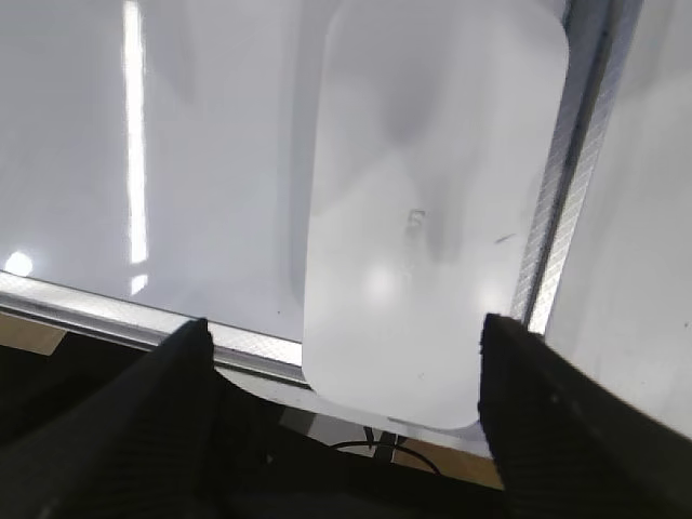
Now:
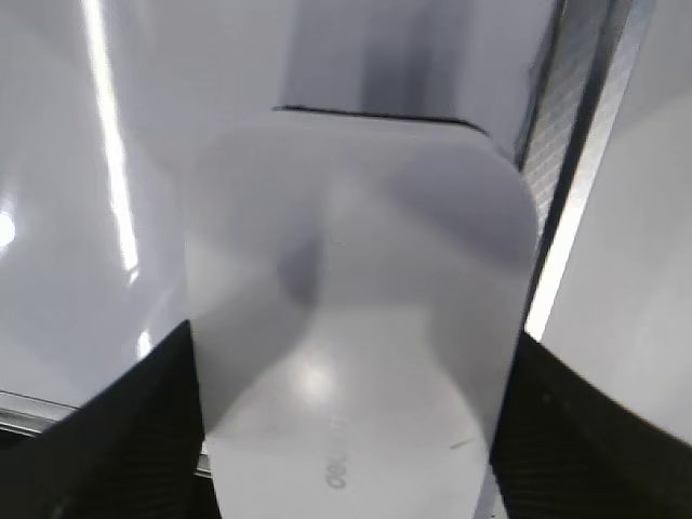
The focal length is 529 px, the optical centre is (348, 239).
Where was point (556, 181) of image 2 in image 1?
[598, 17]
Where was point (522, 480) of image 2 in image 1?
on the gripper
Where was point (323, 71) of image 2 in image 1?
out of view
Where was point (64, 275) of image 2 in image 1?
[111, 146]
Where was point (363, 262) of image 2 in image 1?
out of view
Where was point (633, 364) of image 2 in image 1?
[669, 238]
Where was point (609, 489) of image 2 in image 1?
on the gripper
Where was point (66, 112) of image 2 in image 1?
out of view
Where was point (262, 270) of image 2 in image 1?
out of view
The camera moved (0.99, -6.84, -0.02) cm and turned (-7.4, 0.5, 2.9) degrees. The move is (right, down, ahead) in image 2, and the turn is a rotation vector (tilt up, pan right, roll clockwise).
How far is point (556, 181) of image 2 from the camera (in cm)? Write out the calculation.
Same point in image 1: (598, 17)
Lens distortion: small
Corrected for the turn = (598, 17) rotated by (7.4, -0.5, -2.9) degrees = (595, -81)
Parallax in y = -81 − 181 = -262 px
Pixels from centre = -81 − 239 = -320 px
Depth = (focal length × move down − pixels from centre × move ahead) / parallax = (529 × (-6.84) − (-320) × (-0.02)) / (-262) = (-3618.36 − 6.4) / (-262) = -3624.76 / (-262) = 13.8 cm
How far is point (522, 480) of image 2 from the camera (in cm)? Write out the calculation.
Same point in image 1: it moves with the camera, so can't triangulate
Depth by eye ≈ 9.4 cm
